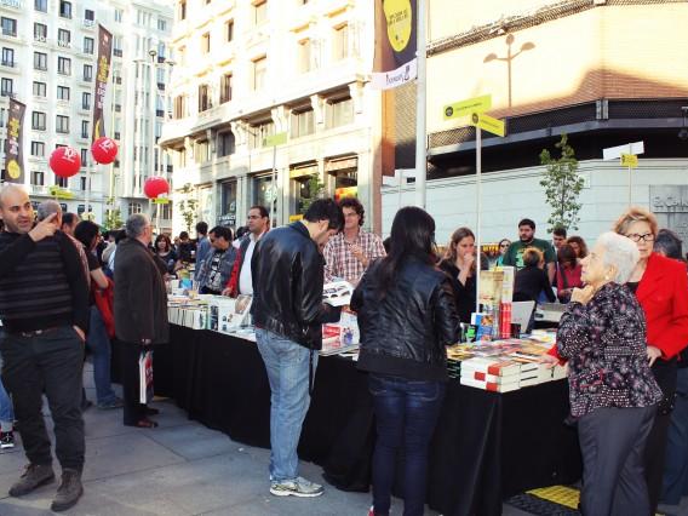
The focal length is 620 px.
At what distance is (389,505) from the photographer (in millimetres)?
3473

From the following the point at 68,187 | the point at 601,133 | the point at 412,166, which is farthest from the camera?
the point at 68,187

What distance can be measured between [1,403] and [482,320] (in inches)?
158

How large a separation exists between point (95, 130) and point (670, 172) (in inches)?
634

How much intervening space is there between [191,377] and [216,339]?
0.69 metres

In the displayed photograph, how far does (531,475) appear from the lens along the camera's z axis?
3849 mm

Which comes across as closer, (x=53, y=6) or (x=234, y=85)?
(x=234, y=85)

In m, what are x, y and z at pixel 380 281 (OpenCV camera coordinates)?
(0.20, 0.13, 3.33)

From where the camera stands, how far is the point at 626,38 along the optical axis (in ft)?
58.7

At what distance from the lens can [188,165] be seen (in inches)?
1520

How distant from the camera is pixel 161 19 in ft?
228

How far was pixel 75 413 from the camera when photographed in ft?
13.1

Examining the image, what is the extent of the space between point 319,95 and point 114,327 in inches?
905

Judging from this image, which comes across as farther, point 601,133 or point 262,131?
point 262,131

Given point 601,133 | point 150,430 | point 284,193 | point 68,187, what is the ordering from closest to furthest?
1. point 150,430
2. point 601,133
3. point 284,193
4. point 68,187

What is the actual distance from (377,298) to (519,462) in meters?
1.39

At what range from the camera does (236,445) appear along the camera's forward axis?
17.0ft

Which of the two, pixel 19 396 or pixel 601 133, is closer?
pixel 19 396

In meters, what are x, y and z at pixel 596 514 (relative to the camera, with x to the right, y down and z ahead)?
(1.21, 1.22, 2.95)

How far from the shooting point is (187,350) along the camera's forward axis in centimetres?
615

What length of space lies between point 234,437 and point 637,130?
16278 mm

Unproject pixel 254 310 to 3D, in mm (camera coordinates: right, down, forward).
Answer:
(-594, 352, 4136)

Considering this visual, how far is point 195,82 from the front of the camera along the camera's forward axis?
37.0 meters
